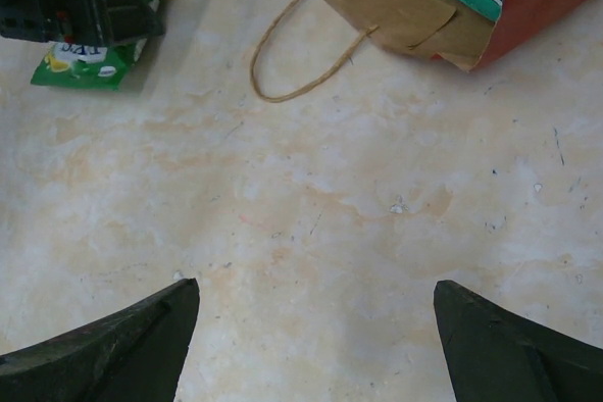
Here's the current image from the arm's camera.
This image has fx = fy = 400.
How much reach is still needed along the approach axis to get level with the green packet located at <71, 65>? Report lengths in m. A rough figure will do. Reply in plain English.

In the pointing direction, the distance still to close between the jaws and the green packet located at <71, 65> is 0.26 meters.

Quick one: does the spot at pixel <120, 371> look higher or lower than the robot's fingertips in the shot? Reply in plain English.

In the shot, the spot at pixel <120, 371> appears lower than the robot's fingertips.

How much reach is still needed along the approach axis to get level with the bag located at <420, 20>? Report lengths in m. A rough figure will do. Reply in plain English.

In the pointing direction, the distance still to close between the jaws and the bag located at <420, 20> is 0.20 meters.

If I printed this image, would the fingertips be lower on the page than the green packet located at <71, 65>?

Yes.

